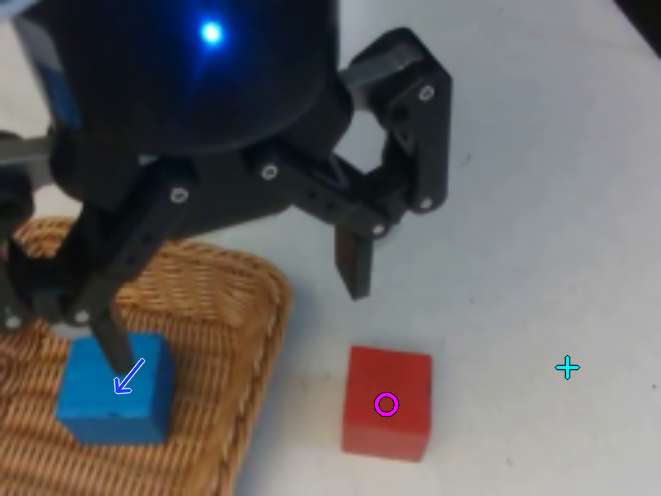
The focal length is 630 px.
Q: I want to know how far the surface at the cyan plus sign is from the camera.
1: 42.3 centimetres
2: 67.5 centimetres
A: 1
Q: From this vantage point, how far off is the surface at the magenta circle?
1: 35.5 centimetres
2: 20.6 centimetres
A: 1
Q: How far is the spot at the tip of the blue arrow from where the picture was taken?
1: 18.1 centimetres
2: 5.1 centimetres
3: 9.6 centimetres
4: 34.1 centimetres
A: 4
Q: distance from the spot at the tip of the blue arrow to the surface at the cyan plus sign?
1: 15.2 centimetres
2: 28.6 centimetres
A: 2
